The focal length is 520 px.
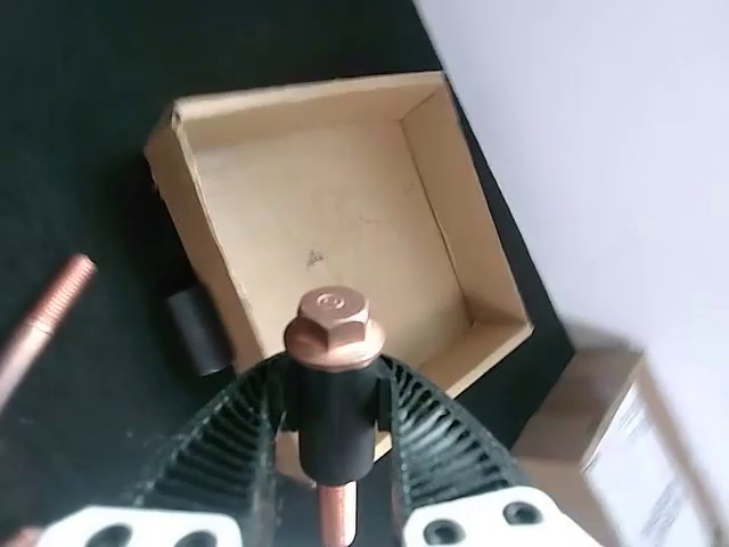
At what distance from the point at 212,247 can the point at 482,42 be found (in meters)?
0.220

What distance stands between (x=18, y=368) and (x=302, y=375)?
125mm

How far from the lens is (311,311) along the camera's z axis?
0.113 meters

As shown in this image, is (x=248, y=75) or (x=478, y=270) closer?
(x=248, y=75)

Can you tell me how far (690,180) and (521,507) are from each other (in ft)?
0.896

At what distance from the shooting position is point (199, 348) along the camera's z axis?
0.220 metres

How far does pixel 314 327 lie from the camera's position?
110 millimetres

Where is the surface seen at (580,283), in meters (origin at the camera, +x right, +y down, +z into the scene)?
(0.155, 0.012, 0.366)

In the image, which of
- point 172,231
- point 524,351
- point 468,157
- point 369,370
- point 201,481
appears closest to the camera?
point 201,481

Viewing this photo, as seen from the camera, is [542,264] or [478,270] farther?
[542,264]

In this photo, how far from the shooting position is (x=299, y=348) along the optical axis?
4.50 inches

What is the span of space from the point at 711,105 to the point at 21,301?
0.326 m

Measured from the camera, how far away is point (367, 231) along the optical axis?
283 mm

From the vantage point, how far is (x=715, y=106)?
263 mm

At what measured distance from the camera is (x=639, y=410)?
0.348 m

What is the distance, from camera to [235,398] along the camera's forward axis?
10.6 cm

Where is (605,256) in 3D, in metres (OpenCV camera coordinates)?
(0.162, -0.006, 0.344)
